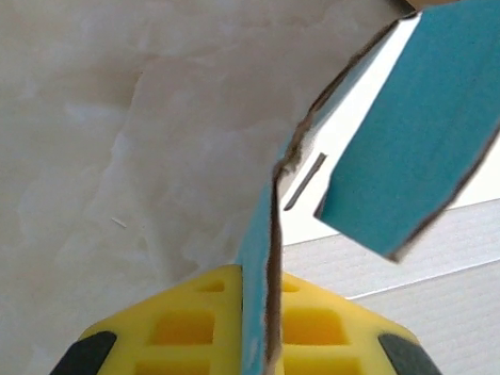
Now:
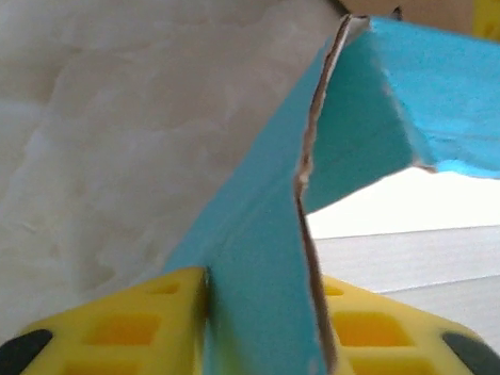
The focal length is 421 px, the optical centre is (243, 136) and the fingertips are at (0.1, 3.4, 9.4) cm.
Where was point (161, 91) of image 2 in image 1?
[232, 92]
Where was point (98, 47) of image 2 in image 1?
[172, 53]
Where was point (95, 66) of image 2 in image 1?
[170, 71]
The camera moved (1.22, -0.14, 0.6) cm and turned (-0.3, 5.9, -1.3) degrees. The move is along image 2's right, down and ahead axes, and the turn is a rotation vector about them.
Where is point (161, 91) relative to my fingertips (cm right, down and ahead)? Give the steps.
Same point in image 1: (232, 92)
Lens distortion: small
With the camera's turn undone = (232, 92) rotated by (0.3, -5.9, 1.3) degrees = (189, 89)
Parallax in x = 189 - 161 = 28 px
Pixels from centre = 189 - 243 = -54 px
Depth = (focal length · move right - pixels from centre · move ahead) / parallax = (421 · 1.22 - (-54) · 0.6) / 28 = (513.62 - (-32.4)) / 28 = 546.02 / 28 = 19.5 cm
Right of the camera = (x - centre x) · depth / focal length = (161 - 243) · 19.5 / 421 = -3.8 cm
Down from the camera = (y - centre y) · depth / focal length = (91 - 136) · 19.5 / 421 = -2.1 cm
Offset = (right, down, depth) - fingertips = (-3.8, -2.1, 19.5) - (0.1, 3.4, 9.4) = (-3.9, -5.5, 10.1) cm
Between the fingers? no
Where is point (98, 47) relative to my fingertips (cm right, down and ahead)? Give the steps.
Same point in image 1: (172, 53)
Lens distortion: small
With the camera's turn undone = (172, 53) rotated by (0.3, -5.9, 1.3) degrees = (128, 47)
Parallax in x = 128 - 98 = 30 px
Pixels from centre = 128 - 243 = -115 px
Depth = (focal length · move right - pixels from centre · move ahead) / parallax = (421 · 1.22 - (-115) · 0.6) / 30 = (513.62 - (-69)) / 30 = 582.62 / 30 = 19.4 cm
Right of the camera = (x - centre x) · depth / focal length = (98 - 243) · 19.4 / 421 = -6.7 cm
Down from the camera = (y - centre y) · depth / focal length = (47 - 136) · 19.4 / 421 = -4.1 cm
Offset = (right, down, depth) - fingertips = (-6.7, -4.1, 19.4) - (0.1, 3.4, 9.4) = (-6.8, -7.5, 10.0) cm
Between the fingers? no
